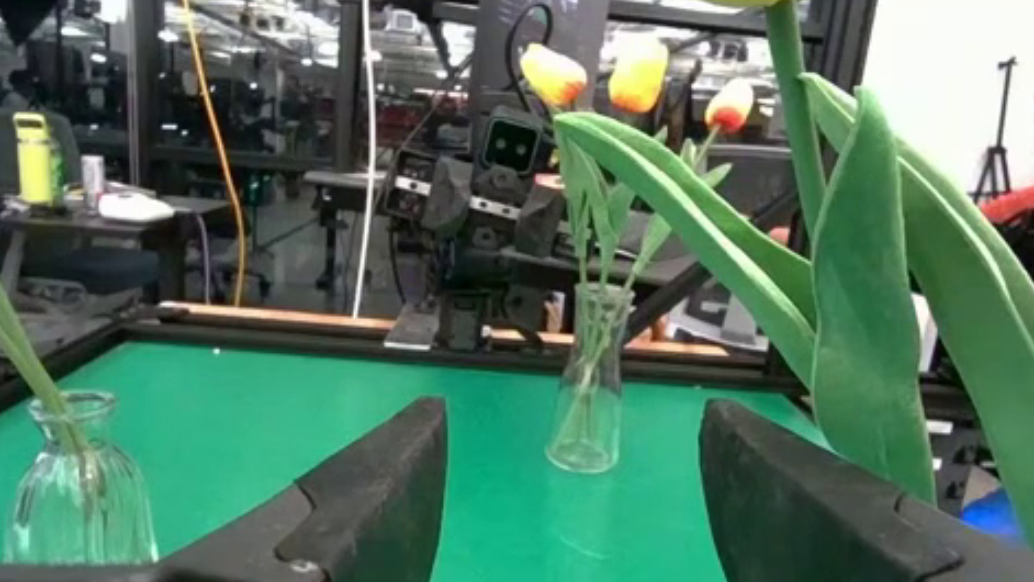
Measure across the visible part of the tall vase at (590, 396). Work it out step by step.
Physical size: about 15.1 cm
Opposite edges: (580, 470), (606, 285)
Apparent size = sqrt((606 - 580)^2 + (470 - 285)^2) = 187 px
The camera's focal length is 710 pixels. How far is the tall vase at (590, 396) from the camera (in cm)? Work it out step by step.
Distance = focal length * physical size / apparent size = 710 * 15.1 / 187 = 57.3 cm
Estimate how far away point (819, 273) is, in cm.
11.0
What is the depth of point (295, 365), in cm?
73.9
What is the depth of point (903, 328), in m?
0.111
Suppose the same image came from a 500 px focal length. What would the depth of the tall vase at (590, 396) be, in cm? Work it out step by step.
Distance = focal length * physical size / apparent size = 500 * 15.1 / 187 = 40.4 cm
